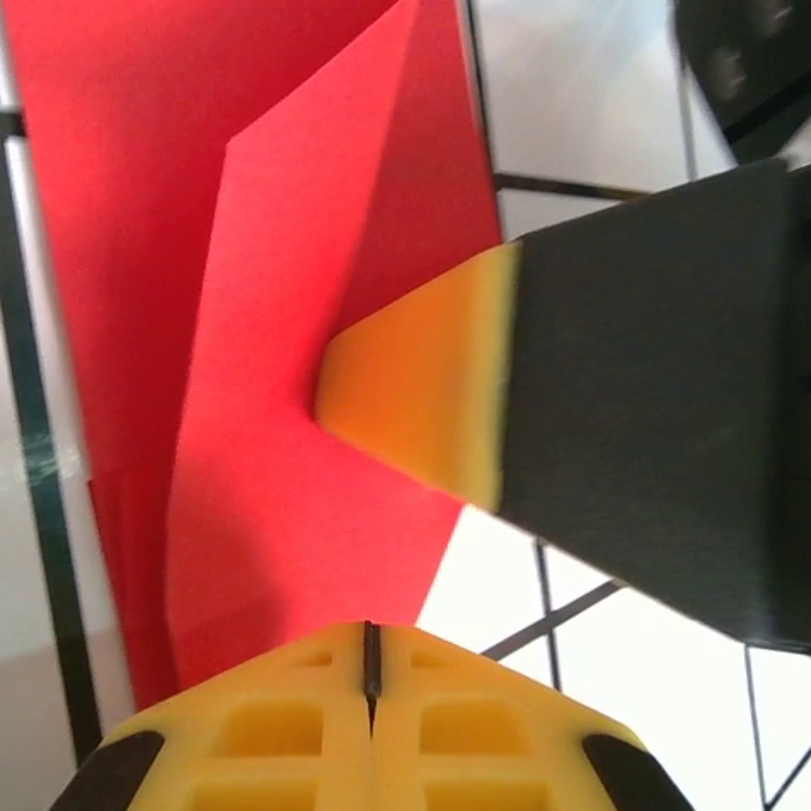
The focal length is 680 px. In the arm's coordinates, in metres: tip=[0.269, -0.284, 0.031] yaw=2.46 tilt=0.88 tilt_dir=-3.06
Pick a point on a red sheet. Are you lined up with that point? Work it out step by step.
Red sheet: pixel (353, 195)
Spot straight below the gripper: (289, 632)
Error right in the picture: about 0.012 m
Error up in the picture: about 0.076 m
Picture right, in the arm's axes = (cos(yaw), sin(yaw)) = (cos(2.46), sin(2.46)) = (-0.777, 0.630)
Picture up, in the arm's axes = (-sin(yaw), cos(yaw)) = (-0.630, -0.777)
Move = error right * picture right + error up * picture up = 0.012 * (-0.777, 0.630) + 0.076 * (-0.630, -0.777) = (-0.057, -0.051) m
Target = tip + move = (0.269, -0.284) + (-0.057, -0.051) = (0.212, -0.335) m
Length of the move = sqrt((-0.057)^2 + (-0.051)^2) = 0.076 m
Lined up (within 0.02 m)? 0.076 >= 0.02, so no
